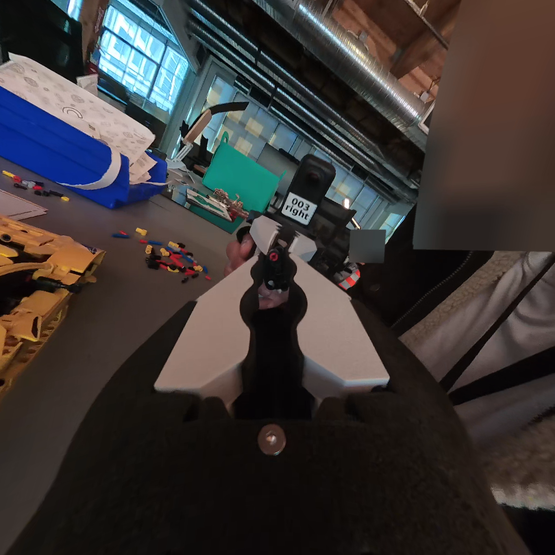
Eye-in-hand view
**camera to the blue bin at (59,156) distance pls
[A] 5.2 cm
[B] 38.0 cm
[C] 10.1 cm
[D] 19.6 cm**
B

**distance from camera to the surface at (245,27)?
[A] 689.3 cm
[B] 428.7 cm**
B

**I need the actual distance from the blue bin at (59,156) to the surface at (19,550), not the on-screen one.
[A] 109.8 cm
[B] 52.3 cm**
B

**is the camera less than 17 cm away from the surface at (338,355)
[A] No
[B] Yes**
B

**Estimate how far from the lens the surface at (370,88) is.
[A] 960.2 cm
[B] 301.4 cm
[C] 652.6 cm
[D] 443.5 cm**
B

**Is the gap between the camera and the surface at (40,231) smaller than 50 cm?
[A] No
[B] Yes**
B

**The surface at (19,550): less than 8 cm from camera?
[A] No
[B] Yes**
B

**How far does the camera sit from the surface at (157,5)?
[A] 774.2 cm
[B] 380.6 cm**
B

